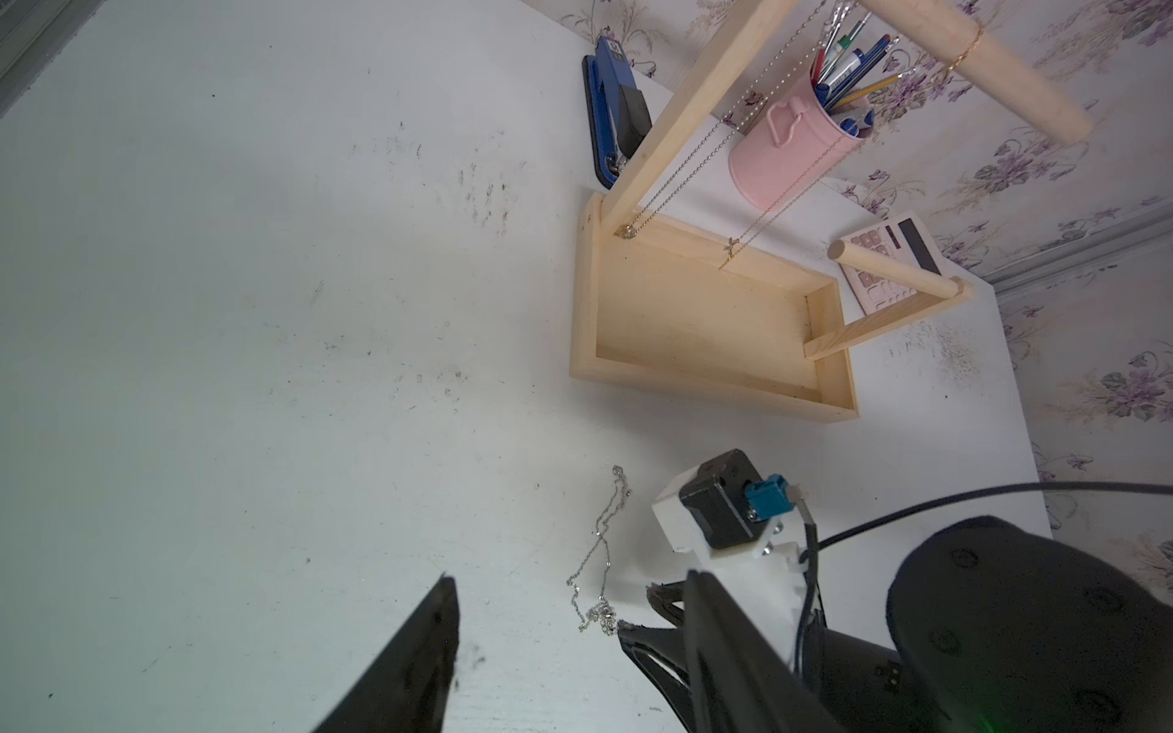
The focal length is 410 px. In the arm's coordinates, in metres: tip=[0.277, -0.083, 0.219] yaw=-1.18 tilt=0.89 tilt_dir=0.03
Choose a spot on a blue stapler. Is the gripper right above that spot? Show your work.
Blue stapler: pixel (616, 108)
Going straight down, the gripper lands at: (455, 544)
Gap right in the image ≈ 0.107 m
Gap up in the image ≈ 0.359 m
Image right, in the arm's axes = (cos(yaw), sin(yaw)) = (cos(-1.18), sin(-1.18)) = (0.381, -0.925)
Image up, in the arm's axes = (-sin(yaw), cos(yaw)) = (0.925, 0.381)
Move = gap right * image right + gap up * image up = 0.107 * (0.381, -0.925) + 0.359 * (0.925, 0.381) = (0.373, 0.038) m
Target = tip + move = (0.277, -0.083) + (0.373, 0.038) = (0.650, -0.045) m
Distance to move = sqrt(0.373^2 + 0.038^2) = 0.375 m
Lined up (within 0.02 m)? 0.375 >= 0.02, so no
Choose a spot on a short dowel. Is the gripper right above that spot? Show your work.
Short dowel: pixel (853, 255)
Going straight down, the gripper lands at: (455, 544)
Gap right in the image ≈ 0.236 m
Gap up in the image ≈ 0.180 m
Image right, in the arm's axes = (cos(yaw), sin(yaw)) = (cos(-1.18), sin(-1.18)) = (0.381, -0.925)
Image up, in the arm's axes = (-sin(yaw), cos(yaw)) = (0.925, 0.381)
Move = gap right * image right + gap up * image up = 0.236 * (0.381, -0.925) + 0.180 * (0.925, 0.381) = (0.256, -0.150) m
Target = tip + move = (0.277, -0.083) + (0.256, -0.150) = (0.533, -0.233) m
Distance to move = sqrt(0.256^2 + (-0.150)^2) = 0.297 m
Lined up (within 0.02 m)? 0.297 >= 0.02, so no
